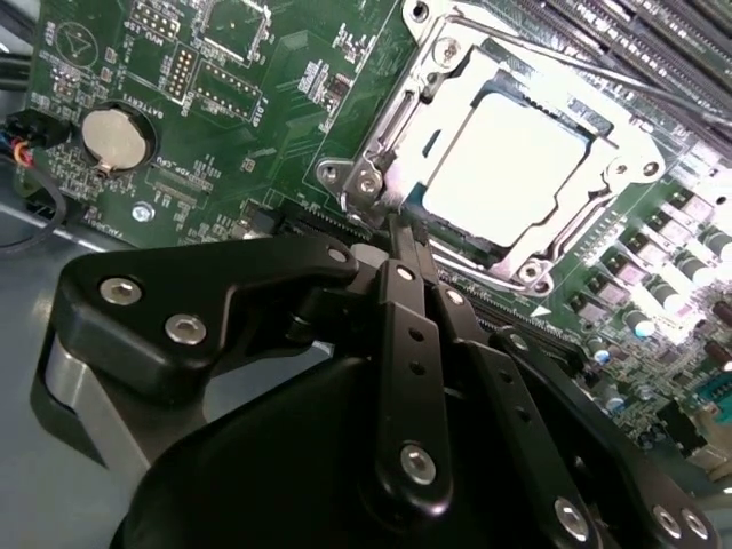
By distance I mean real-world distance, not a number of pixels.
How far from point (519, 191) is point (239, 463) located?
0.406 feet

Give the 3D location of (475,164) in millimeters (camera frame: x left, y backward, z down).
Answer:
(-35, -145, -34)

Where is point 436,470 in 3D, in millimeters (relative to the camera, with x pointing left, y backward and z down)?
(-10, -64, 28)

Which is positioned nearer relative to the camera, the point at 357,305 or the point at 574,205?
the point at 357,305

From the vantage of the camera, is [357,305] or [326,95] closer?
[357,305]

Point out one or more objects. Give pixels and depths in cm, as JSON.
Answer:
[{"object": "green motherboard", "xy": [264, 103], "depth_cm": 14.4}, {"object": "cpu cover", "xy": [395, 127], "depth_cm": 14.1}]

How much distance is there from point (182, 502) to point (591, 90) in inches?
5.97

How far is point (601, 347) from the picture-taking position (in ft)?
0.620

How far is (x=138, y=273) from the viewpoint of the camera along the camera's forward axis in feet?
0.250

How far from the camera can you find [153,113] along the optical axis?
145 mm

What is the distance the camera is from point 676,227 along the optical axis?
15.8 centimetres

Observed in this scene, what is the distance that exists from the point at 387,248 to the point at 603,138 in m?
0.077

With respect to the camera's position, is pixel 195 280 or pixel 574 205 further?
pixel 574 205

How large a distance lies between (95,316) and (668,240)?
18.0cm

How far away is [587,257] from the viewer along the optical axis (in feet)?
0.564

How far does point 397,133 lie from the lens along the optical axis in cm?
14.3

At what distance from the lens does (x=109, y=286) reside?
0.071 metres

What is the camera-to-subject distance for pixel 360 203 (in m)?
0.156
